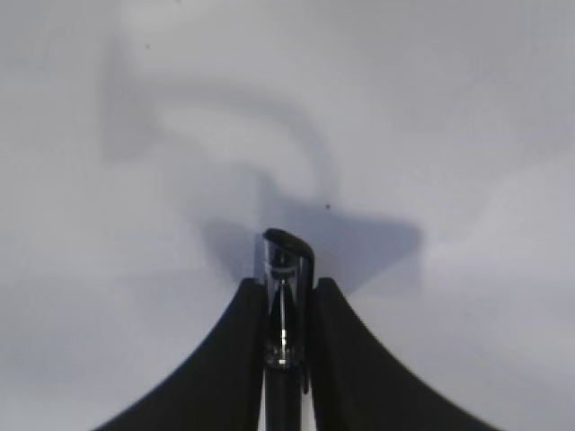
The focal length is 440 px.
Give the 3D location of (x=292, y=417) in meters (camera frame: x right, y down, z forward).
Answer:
(0.001, 0.054, 0.110)

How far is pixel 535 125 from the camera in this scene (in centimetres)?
12.0

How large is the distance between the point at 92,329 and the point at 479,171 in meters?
0.12

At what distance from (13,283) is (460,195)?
130 millimetres

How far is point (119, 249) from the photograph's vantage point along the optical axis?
12.6 cm

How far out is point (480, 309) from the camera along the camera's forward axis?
132 mm

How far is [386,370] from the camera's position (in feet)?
0.25

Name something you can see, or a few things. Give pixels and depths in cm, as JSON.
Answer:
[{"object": "pen", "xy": [287, 268], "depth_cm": 10.7}]

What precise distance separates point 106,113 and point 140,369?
0.250 ft

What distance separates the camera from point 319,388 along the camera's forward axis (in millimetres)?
96

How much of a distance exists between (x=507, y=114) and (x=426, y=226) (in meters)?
0.04

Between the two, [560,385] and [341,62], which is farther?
[560,385]

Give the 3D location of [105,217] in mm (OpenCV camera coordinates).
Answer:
(-51, 5, 124)

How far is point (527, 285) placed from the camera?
13.1 centimetres

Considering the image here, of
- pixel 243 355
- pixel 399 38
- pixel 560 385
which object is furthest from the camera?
pixel 560 385

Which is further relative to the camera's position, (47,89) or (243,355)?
(47,89)

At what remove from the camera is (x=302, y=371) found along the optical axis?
111mm

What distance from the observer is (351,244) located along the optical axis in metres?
0.13
